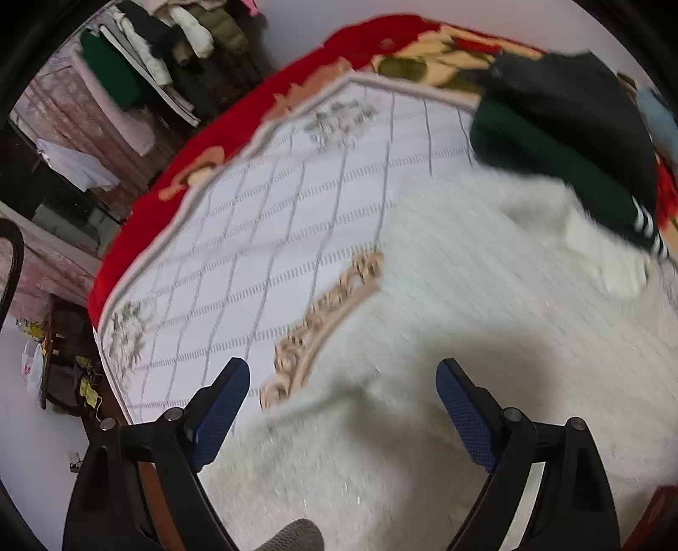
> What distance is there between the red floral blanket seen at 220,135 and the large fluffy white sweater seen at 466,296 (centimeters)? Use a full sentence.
The actual distance between the red floral blanket seen at 220,135 and the large fluffy white sweater seen at 466,296 is close to 54.2 cm.
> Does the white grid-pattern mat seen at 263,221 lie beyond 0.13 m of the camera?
yes
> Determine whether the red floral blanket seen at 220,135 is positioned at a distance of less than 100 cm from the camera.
yes
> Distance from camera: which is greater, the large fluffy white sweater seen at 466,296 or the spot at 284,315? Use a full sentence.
Between the large fluffy white sweater seen at 466,296 and the spot at 284,315, the one lying at greater depth is the spot at 284,315.
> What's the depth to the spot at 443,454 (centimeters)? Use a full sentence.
In this image, the depth of the spot at 443,454 is roughly 17.9 cm.
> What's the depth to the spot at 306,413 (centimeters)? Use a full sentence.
The camera is separated from the spot at 306,413 by 22.5 cm.
